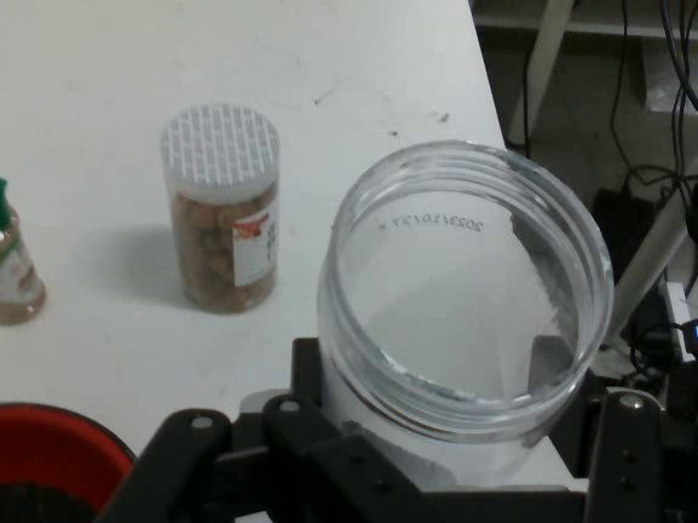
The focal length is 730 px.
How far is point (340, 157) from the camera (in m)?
0.56
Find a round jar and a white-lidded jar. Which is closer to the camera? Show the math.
Round jar: pixel (465, 285), depth ≈ 19.0 cm
White-lidded jar: pixel (218, 148), depth ≈ 38.5 cm
Depths: 19.0 < 38.5
Answer: round jar
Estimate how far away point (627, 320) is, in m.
1.05
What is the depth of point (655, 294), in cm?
110.5
